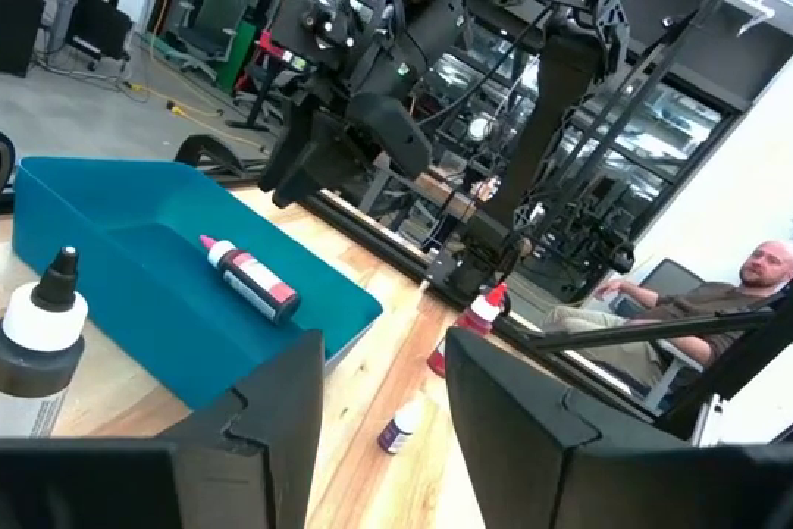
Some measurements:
The gripper's remaining advance to be level with the pink bottle at <478, 318> is 14.6 inches.
Projected onto the approach axis, the distance from the fingertips to the small bottle at <251, 279> comes to 12.1 inches.
Aligning the TCP with the pink bottle at <478, 318> requires a shift to the right.
